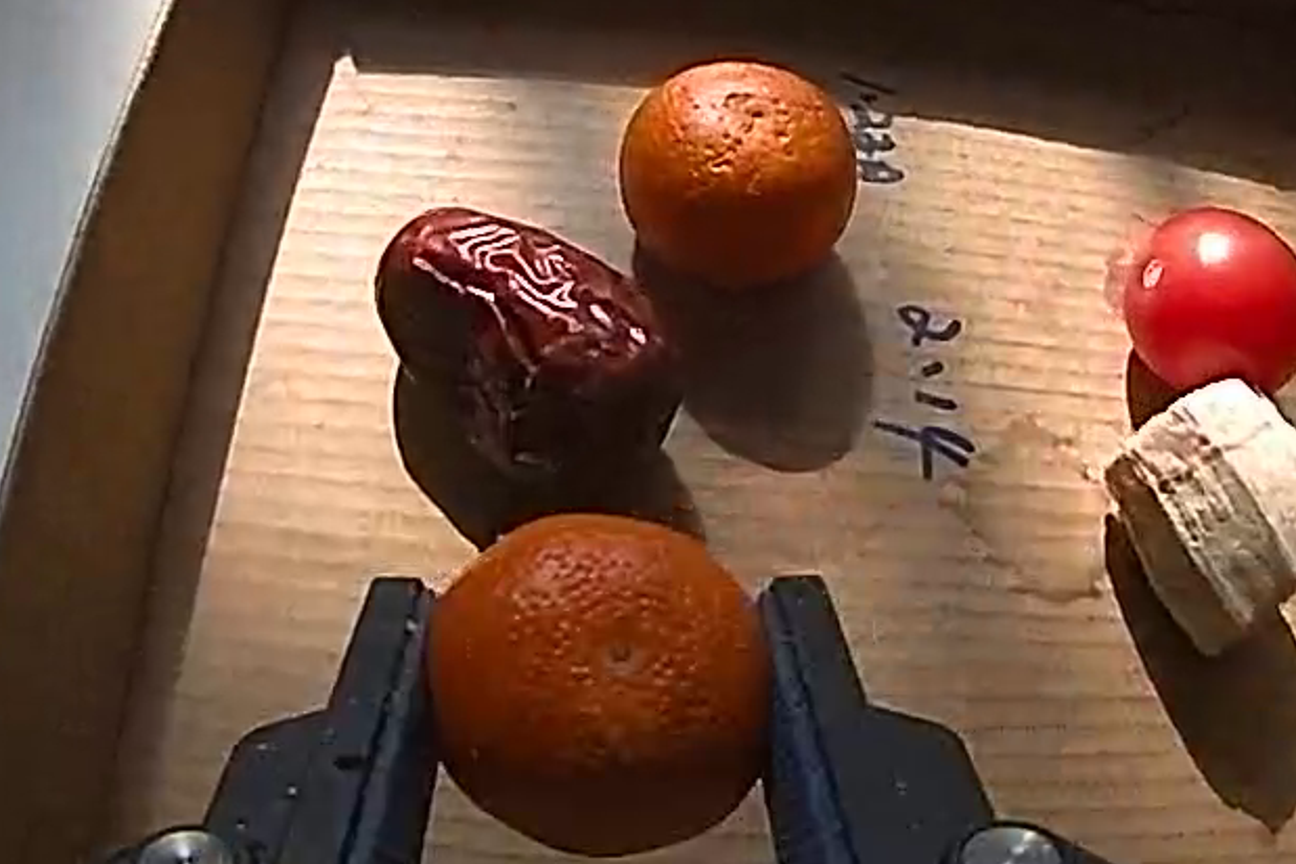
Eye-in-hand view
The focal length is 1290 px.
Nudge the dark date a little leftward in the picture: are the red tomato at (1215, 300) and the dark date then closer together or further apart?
Further apart

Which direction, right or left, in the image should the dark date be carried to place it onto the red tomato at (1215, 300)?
Right

